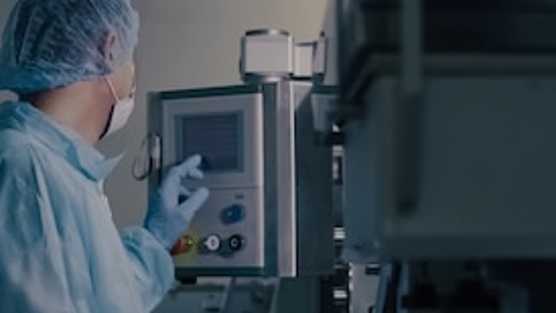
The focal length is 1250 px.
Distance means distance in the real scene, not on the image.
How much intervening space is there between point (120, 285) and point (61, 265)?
17 centimetres

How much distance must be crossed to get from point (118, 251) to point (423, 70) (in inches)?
46.5

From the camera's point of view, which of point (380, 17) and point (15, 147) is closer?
point (380, 17)

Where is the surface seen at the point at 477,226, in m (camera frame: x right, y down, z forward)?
(0.15, 0.05, 0.95)

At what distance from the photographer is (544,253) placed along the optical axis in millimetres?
955

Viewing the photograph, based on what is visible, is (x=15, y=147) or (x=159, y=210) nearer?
(x=15, y=147)

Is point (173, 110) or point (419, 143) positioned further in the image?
point (173, 110)

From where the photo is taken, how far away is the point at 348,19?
104 cm

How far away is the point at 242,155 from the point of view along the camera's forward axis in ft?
7.39

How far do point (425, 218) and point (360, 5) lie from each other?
0.56 feet

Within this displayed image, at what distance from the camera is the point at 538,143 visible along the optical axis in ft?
3.16

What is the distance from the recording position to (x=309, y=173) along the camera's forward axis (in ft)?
7.22

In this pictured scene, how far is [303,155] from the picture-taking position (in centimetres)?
218

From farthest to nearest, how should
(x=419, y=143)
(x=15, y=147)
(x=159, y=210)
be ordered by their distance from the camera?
(x=159, y=210) → (x=15, y=147) → (x=419, y=143)

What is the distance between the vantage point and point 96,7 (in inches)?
84.7

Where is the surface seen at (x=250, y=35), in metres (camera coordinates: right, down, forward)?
(-0.05, -0.22, 2.24)

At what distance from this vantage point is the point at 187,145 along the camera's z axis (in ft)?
7.80

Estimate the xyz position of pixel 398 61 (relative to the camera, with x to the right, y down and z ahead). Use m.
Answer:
(0.09, -0.07, 0.95)

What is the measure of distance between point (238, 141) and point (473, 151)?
1321 mm

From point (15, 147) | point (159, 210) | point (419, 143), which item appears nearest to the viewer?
point (419, 143)

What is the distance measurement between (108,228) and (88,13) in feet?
1.23

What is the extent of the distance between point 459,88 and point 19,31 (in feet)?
4.32

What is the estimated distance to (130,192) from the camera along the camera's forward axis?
3622 millimetres
